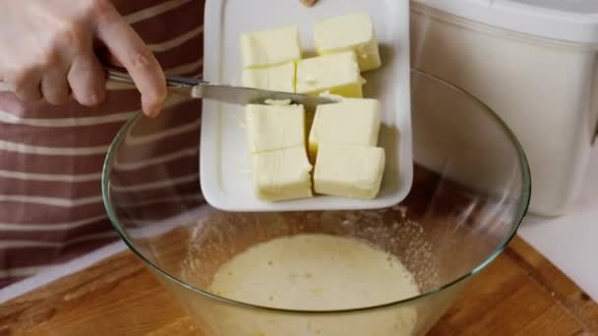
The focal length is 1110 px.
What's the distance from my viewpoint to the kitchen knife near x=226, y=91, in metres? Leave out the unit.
0.686
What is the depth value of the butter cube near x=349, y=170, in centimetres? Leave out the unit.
65.3
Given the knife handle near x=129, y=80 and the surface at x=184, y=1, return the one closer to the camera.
knife handle near x=129, y=80
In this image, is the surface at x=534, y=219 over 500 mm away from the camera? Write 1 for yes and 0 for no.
1
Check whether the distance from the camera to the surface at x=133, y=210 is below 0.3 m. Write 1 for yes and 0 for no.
0
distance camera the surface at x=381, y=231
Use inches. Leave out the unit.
30.6
